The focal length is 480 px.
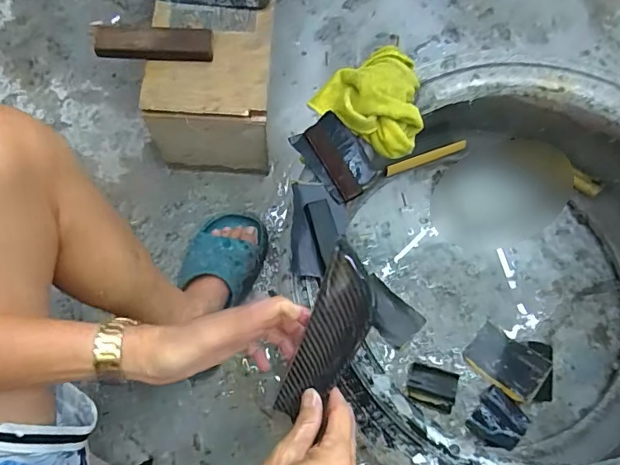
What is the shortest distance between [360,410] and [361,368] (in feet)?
0.14

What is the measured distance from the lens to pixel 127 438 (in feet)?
2.29

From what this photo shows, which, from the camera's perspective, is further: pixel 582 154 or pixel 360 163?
pixel 582 154

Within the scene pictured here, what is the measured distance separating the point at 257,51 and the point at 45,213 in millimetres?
423

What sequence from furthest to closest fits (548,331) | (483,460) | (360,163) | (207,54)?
(548,331), (207,54), (360,163), (483,460)

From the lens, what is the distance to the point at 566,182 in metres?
0.82

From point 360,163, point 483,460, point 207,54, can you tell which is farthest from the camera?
point 207,54

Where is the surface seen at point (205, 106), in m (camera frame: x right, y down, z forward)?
(-0.145, -0.174, 0.667)

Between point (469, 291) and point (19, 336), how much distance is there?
64.0 centimetres

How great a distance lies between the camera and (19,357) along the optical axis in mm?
348

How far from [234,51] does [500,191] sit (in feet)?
1.62

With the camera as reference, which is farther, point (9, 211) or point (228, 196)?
point (228, 196)

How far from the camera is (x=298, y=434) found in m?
0.38

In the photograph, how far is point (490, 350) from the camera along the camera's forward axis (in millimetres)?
744

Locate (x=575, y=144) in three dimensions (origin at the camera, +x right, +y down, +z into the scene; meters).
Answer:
(0.421, -0.138, 0.776)

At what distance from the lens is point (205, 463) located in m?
0.69

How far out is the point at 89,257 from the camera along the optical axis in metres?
0.45

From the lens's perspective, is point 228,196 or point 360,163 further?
point 228,196

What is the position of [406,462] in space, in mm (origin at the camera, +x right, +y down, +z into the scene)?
(99, 236, 490)

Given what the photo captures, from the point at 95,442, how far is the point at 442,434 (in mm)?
508

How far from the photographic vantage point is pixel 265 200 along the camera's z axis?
0.82m

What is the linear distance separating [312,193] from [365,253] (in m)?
0.26

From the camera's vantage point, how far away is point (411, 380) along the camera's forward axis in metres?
0.73
